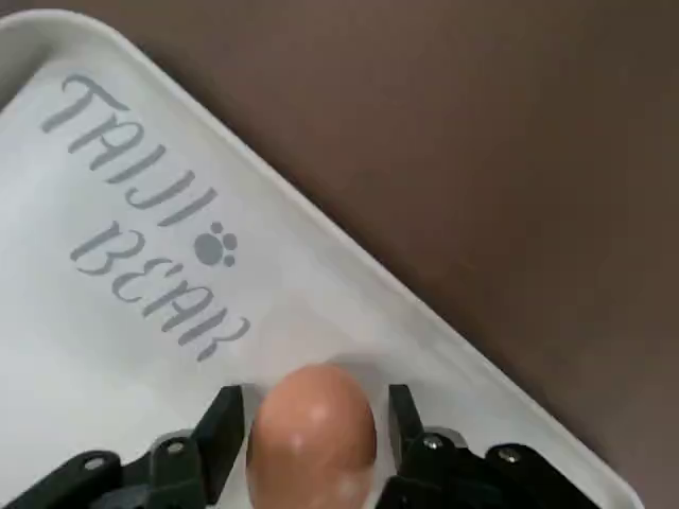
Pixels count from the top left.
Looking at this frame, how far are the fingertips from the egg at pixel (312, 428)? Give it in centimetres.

3.0 cm

